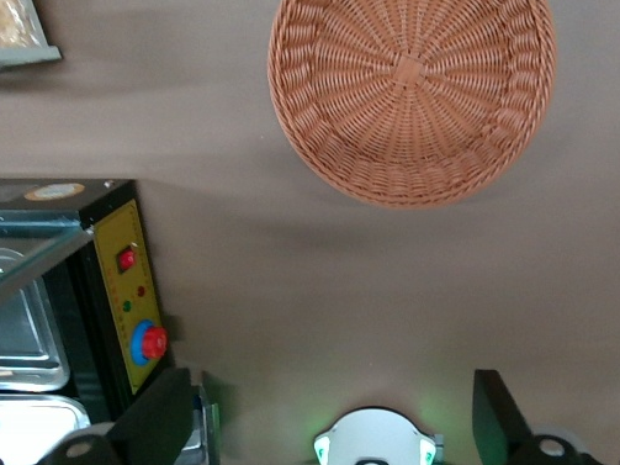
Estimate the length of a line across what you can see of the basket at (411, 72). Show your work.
Actual size ≈ 28.9 cm
Edges: (269, 64), (554, 64)
Apparent size = 554 - 269 = 285 px
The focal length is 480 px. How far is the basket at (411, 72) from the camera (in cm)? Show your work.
Distance from the camera = focal length · actual size / apparent size = 480 · 28.9 / 285 = 48.7 cm
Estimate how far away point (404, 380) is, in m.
0.710
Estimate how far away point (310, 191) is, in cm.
60.5
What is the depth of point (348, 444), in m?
0.672
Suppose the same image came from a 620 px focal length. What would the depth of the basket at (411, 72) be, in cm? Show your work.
Distance from the camera = focal length · actual size / apparent size = 620 · 28.9 / 285 = 62.9 cm
